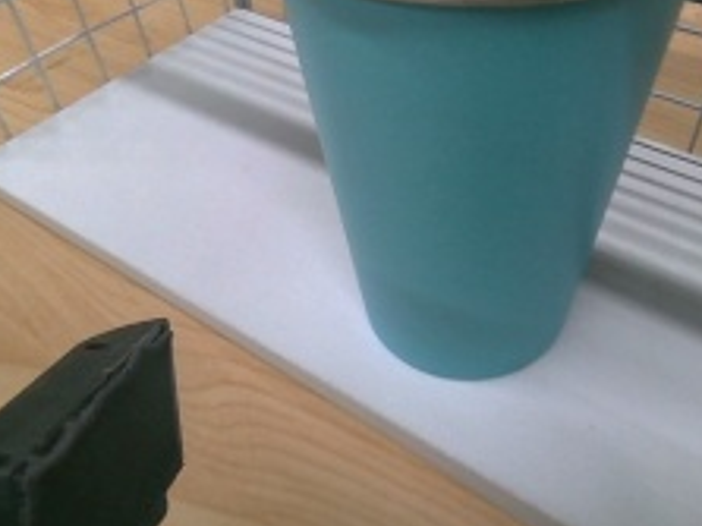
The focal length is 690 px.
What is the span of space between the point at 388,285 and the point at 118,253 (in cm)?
11.2

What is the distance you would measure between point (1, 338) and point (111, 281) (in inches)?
1.56

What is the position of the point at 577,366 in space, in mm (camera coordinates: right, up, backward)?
(65, -30, -189)

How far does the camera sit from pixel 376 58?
11.9 cm

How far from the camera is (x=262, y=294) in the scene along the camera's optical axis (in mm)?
221

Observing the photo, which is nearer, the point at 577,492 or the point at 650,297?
the point at 577,492

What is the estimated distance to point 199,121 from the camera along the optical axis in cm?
29.4

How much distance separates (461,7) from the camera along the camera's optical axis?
105 millimetres

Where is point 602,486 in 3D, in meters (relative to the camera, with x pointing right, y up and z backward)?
(0.063, -0.056, -0.164)

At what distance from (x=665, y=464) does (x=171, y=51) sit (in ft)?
0.923

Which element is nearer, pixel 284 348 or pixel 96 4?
pixel 284 348

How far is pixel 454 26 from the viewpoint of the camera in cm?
10.9

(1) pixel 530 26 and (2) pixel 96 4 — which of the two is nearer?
(1) pixel 530 26

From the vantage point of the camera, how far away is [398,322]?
183mm

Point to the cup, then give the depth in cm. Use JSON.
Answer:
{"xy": [486, 143], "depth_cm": 12.6}

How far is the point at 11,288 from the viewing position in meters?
0.253

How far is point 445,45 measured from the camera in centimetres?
11.2

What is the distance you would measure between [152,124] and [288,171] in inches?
2.74
